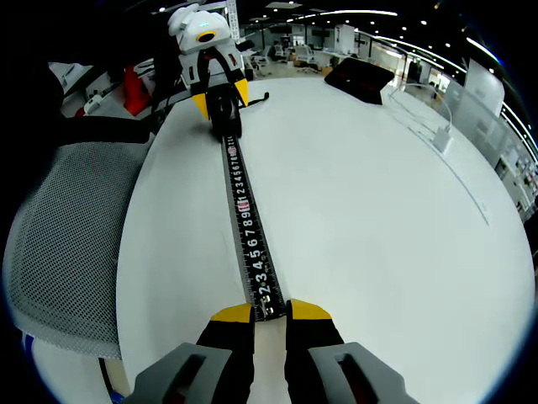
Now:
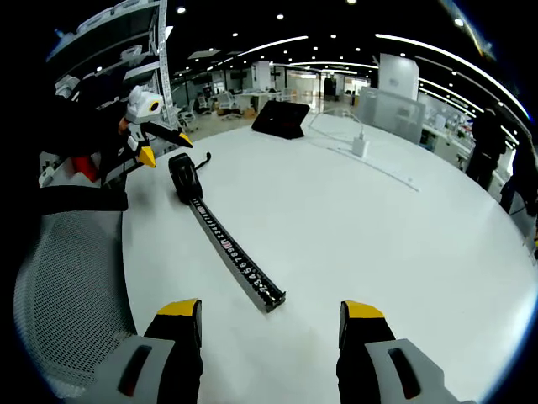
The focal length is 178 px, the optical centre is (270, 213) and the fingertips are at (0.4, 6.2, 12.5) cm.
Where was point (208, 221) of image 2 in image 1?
[234, 167]
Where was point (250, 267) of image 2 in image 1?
[261, 250]
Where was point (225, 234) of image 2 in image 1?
[248, 190]
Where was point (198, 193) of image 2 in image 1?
[236, 130]
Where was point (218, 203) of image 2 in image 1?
[259, 147]
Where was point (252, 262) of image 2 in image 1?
[266, 243]
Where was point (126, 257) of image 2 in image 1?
[135, 193]
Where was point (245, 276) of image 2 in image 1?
[247, 262]
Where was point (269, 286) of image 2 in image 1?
[272, 289]
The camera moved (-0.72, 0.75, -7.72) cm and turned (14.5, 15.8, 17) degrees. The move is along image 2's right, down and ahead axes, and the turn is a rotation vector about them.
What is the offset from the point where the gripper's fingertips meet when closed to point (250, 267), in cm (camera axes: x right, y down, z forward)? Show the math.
Match in image 1: (261, 250)
Lens distortion: small
Corrected for the turn = (261, 250) rotated by (-14.5, -15.8, -17) degrees = (228, 313)
Shift in y = 313 - 267 = 46 px
Pixels from centre = 313 - 213 = 100 px
Depth = (focal length × move down - pixels from centre × move ahead) / shift = (178 × 0.75 - 100 × (-7.72)) / 46 = (133.5 - (-772)) / 46 = 905.5 / 46 = 19.7 cm
Right of the camera ≈ -2.3 cm
Down from the camera ≈ 6.1 cm
From the fingertips = (right, down, depth) - fingertips = (-2.3, 6.1, 19.7) - (0.4, 6.2, 12.5) = (-2.7, -0.1, 7.2) cm
Between the fingers? no
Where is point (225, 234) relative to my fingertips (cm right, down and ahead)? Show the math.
Match in image 1: (248, 190)
Lens distortion: small
Corrected for the turn = (248, 190) rotated by (-14.5, -15.8, -17) degrees = (196, 251)
Shift in x = 196 - 225 = -29 px
Pixels from centre = 196 - 270 = -74 px
Depth = (focal length × move right - pixels from centre × move ahead) / shift = (178 × (-0.72) - (-74) × (-7.72)) / (-29) = (-128.16 - 571.28) / (-29) = -699.44 / (-29) = 24.1 cm
Right of the camera ≈ -6.3 cm
Down from the camera ≈ 2.8 cm
From the fingertips = (right, down, depth) - fingertips = (-6.3, 2.8, 24.1) - (0.4, 6.2, 12.5) = (-6.7, -3.4, 11.6) cm
Between the fingers? no
